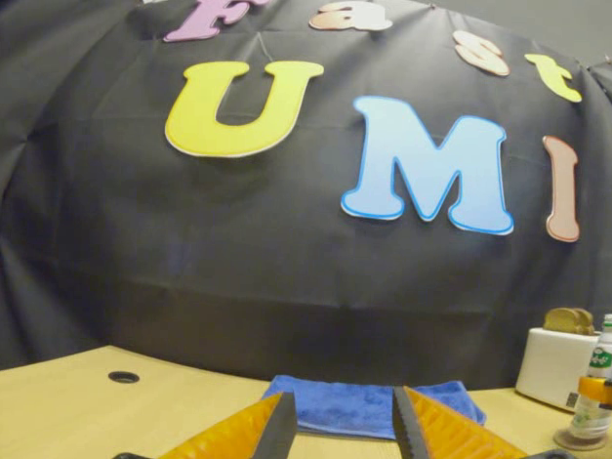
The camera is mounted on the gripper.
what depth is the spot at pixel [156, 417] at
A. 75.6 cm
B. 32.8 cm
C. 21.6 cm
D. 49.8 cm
B
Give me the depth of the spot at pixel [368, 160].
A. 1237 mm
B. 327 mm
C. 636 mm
C
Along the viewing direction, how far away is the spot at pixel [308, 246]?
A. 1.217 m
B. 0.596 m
B
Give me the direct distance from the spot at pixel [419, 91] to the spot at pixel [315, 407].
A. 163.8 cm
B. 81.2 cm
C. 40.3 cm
B
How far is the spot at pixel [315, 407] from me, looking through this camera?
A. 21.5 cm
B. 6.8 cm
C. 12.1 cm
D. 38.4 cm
D
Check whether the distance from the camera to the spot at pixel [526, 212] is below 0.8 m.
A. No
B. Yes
B
